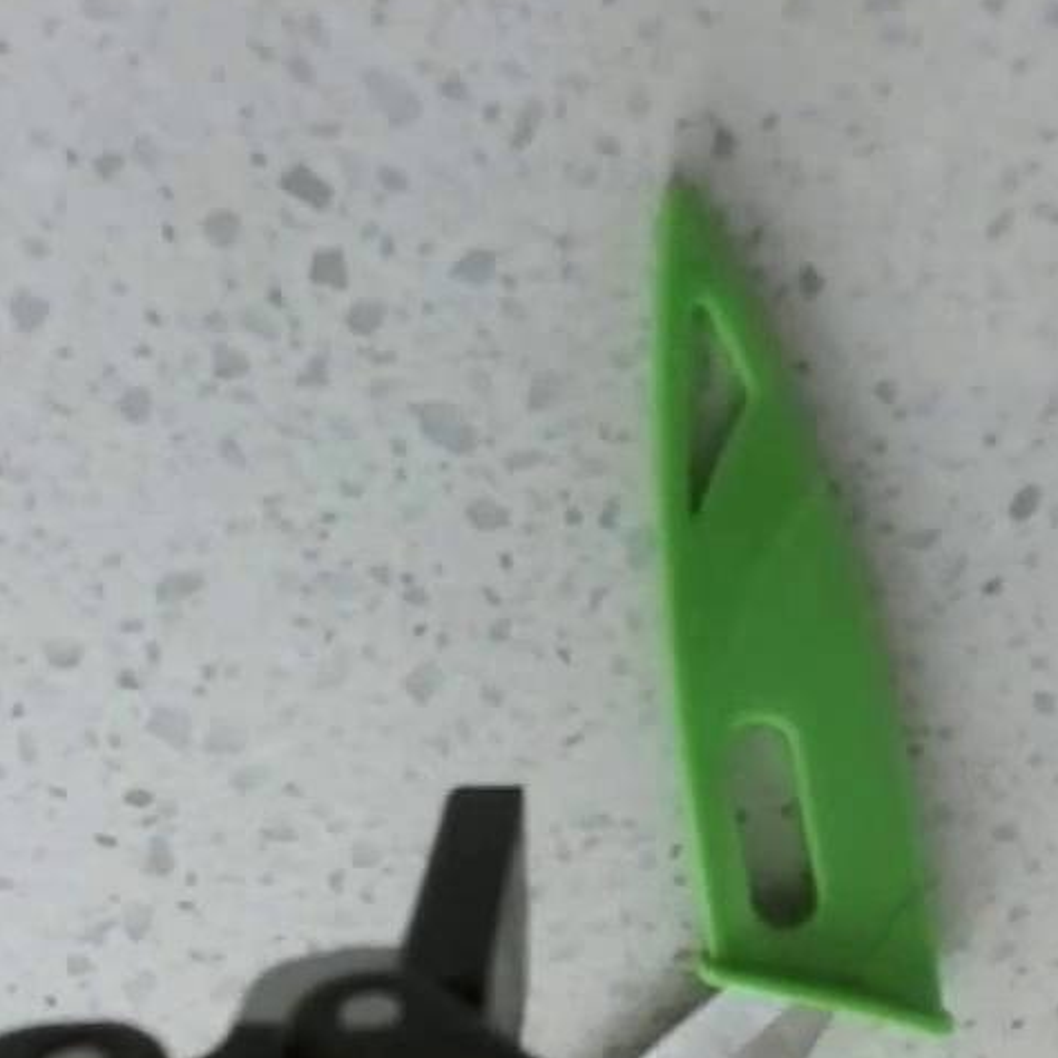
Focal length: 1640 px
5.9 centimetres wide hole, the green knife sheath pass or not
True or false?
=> True
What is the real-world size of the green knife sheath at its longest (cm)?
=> 8.9 centimetres.
